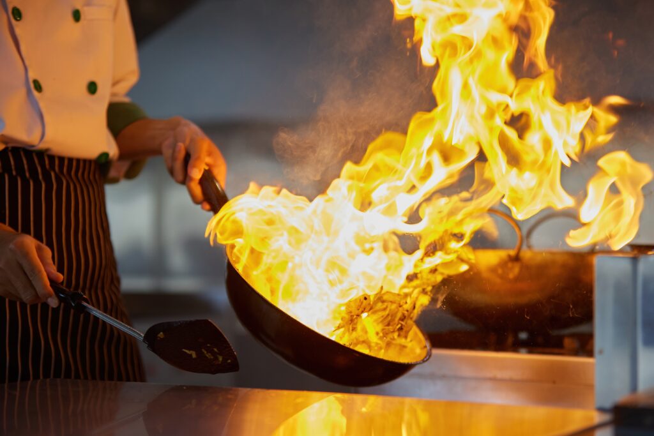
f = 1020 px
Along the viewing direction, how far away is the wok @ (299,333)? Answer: I'd estimate 1.53 meters.
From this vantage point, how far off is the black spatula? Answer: It's 1.57 meters away.
